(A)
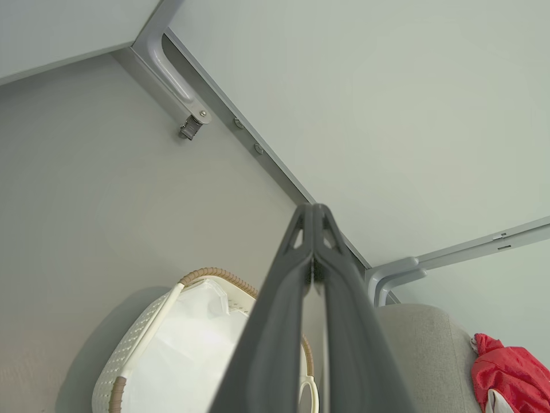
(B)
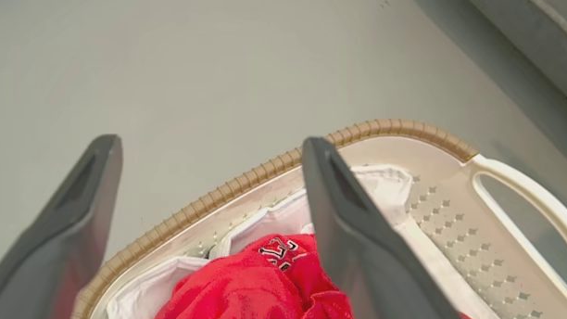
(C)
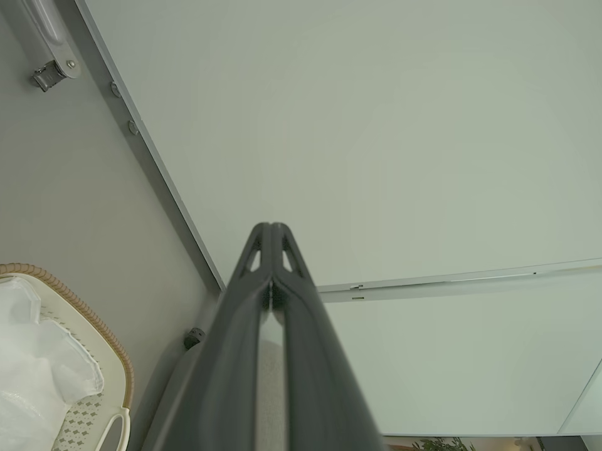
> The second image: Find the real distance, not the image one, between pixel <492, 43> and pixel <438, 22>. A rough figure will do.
Measured in 3D, the distance from pixel <492, 43> to pixel <438, 22> is 7 cm.
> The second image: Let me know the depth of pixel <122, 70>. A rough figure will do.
The depth of pixel <122, 70> is 52 cm.
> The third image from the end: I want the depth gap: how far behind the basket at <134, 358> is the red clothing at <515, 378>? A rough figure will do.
The depth gap between the basket at <134, 358> and the farther red clothing at <515, 378> is 14 cm.
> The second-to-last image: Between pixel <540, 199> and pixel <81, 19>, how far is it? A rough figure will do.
From pixel <81, 19> to pixel <540, 199> it is 52 cm.
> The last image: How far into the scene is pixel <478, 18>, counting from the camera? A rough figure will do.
From where the picture was taken, pixel <478, 18> is about 56 cm away.
